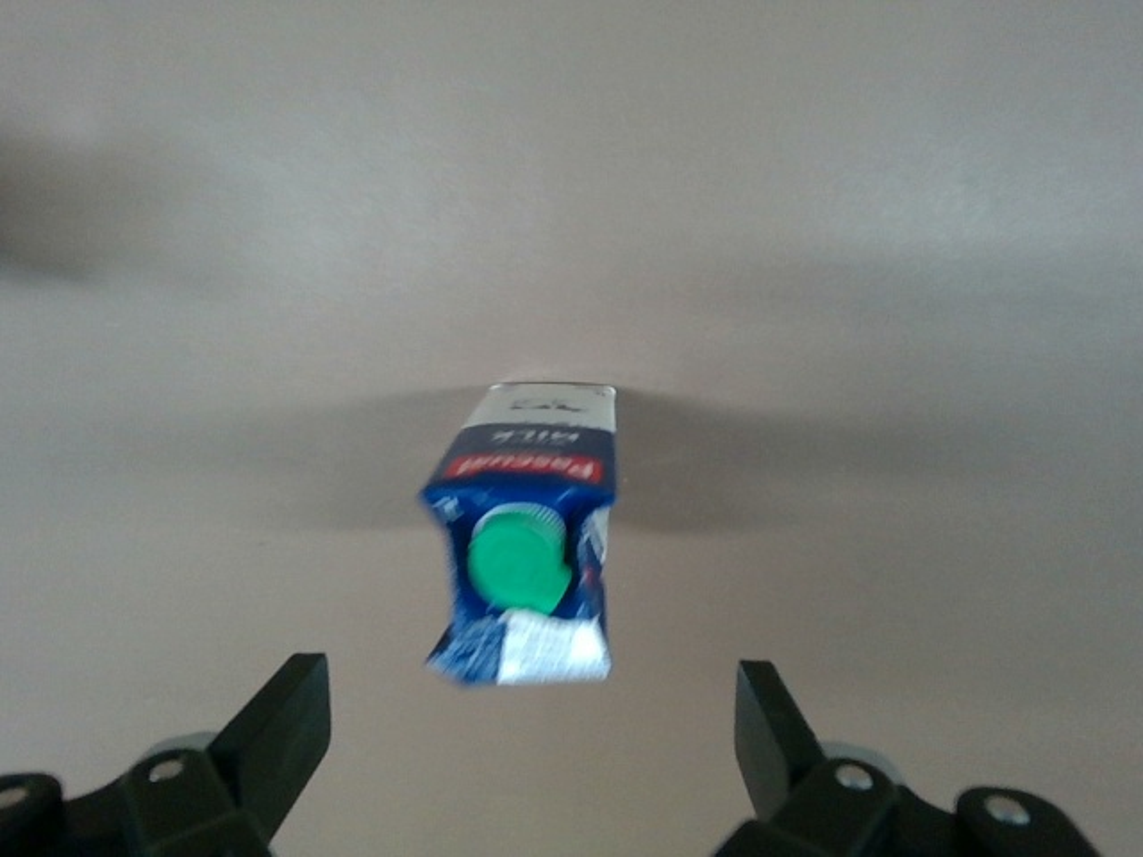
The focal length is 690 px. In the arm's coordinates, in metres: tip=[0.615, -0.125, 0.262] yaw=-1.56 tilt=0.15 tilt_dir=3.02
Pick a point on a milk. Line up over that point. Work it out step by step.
Milk: at (522, 556)
Where the gripper would land: (548, 581)
Gap right in the picture ~ -0.008 m
Gap up in the picture ~ 0.009 m
Picture right, in the arm's axes = (cos(yaw), sin(yaw)) = (cos(-1.56), sin(-1.56)) = (0.011, -1.000)
Picture up, in the arm's axes = (-sin(yaw), cos(yaw)) = (1.000, 0.011)
Move = gap right * picture right + gap up * picture up = -0.008 * (0.011, -1.000) + 0.009 * (1.000, 0.011) = (0.009, 0.008) m
New position = tip + move = (0.615, -0.125) + (0.009, 0.008) = (0.624, -0.117) m
Distance to move = sqrt(0.009**2 + 0.008**2) = 0.012 m
Lined up before the move (within 0.02 m)? 0.012 < 0.02, so yes
